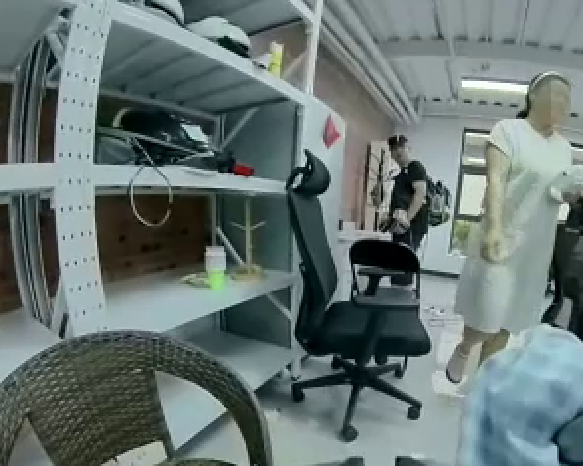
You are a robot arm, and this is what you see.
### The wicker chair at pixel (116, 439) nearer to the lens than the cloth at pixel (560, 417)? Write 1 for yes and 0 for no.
0

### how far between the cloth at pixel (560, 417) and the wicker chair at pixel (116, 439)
roughly 770 millimeters

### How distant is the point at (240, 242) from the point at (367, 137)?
roughly 2893 millimeters

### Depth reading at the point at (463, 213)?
roughly 4476 millimeters

